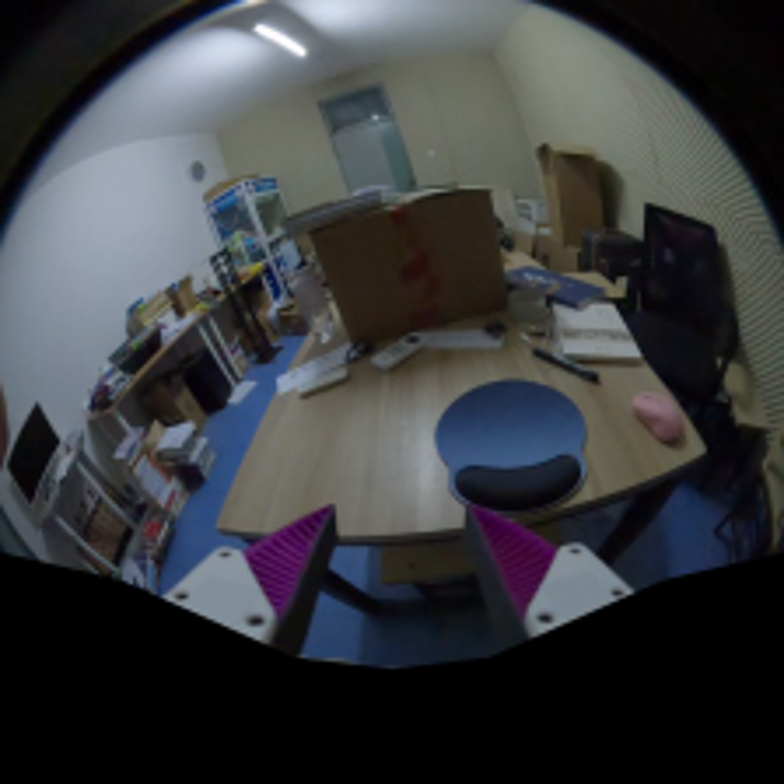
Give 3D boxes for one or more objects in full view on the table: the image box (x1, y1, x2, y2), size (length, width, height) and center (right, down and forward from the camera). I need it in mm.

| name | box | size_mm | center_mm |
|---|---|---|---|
| blue mouse pad | [434, 382, 588, 511] | [235, 222, 30] | [166, 60, 406] |

